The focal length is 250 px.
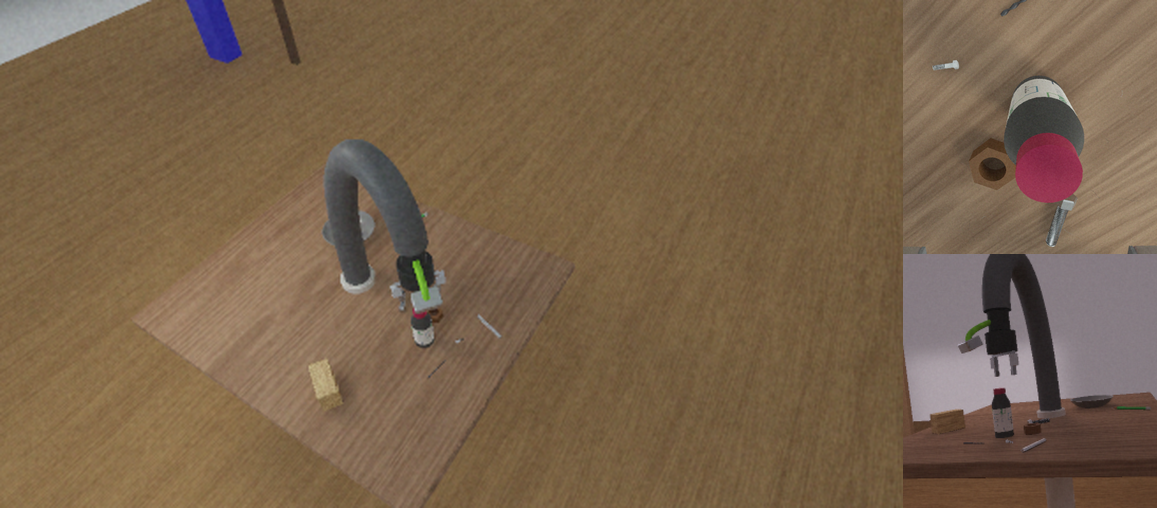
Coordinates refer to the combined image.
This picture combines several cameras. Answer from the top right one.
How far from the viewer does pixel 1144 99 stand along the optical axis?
0.223m

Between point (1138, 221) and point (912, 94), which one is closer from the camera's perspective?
point (912, 94)

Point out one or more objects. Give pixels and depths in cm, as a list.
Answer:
- nut (987, 173): 23.7 cm
- bolt (947, 65): 20.5 cm
- bottle (1044, 141): 11.1 cm

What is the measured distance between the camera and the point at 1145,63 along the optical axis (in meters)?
0.212

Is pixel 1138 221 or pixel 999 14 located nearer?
pixel 999 14

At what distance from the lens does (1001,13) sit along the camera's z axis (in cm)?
19.4

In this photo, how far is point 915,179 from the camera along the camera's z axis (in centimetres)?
25.1

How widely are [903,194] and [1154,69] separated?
0.267m

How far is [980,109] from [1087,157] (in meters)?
0.111

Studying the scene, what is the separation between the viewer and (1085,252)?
288 millimetres

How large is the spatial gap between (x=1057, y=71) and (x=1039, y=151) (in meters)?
0.121

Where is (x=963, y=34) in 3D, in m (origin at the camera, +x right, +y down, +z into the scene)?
(-0.053, -0.074, 0.201)

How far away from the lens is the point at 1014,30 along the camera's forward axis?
20.1 cm

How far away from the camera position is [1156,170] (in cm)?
24.9

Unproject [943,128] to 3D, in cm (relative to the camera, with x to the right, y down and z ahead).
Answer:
(-8.0, 0.1, 23.1)

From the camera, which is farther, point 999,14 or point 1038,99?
point 999,14

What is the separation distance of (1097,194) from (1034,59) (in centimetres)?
14.9

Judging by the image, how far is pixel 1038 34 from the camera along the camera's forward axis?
20.2 centimetres
